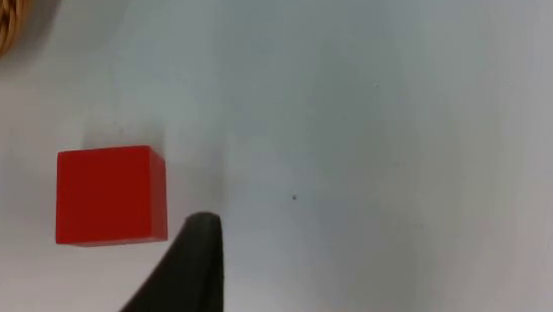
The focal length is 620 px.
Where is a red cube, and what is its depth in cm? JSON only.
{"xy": [112, 202], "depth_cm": 31.8}
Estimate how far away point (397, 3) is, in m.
0.397
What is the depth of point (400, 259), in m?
0.350
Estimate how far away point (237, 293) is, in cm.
35.0
